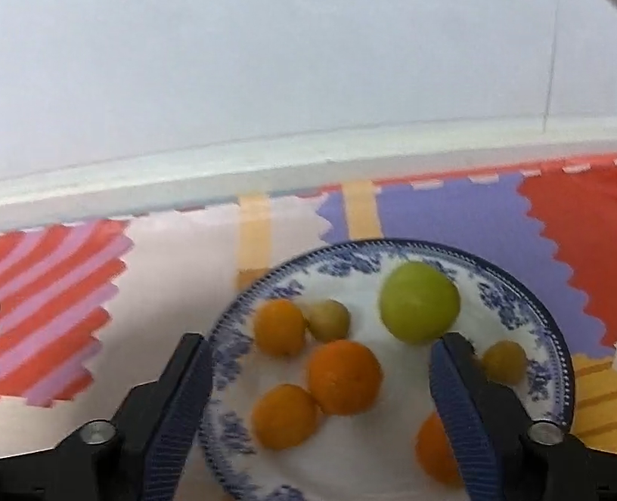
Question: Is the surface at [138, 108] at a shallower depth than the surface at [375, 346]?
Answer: no

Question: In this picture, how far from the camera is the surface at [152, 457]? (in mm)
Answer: 76 mm

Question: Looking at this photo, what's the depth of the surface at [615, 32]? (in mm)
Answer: 309 mm

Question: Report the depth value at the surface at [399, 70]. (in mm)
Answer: 340 mm

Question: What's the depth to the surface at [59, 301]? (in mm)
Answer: 341 mm

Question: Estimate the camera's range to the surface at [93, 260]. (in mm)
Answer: 374 mm

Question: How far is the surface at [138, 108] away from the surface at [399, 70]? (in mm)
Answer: 213 mm

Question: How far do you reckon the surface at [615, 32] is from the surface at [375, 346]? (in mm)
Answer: 336 mm

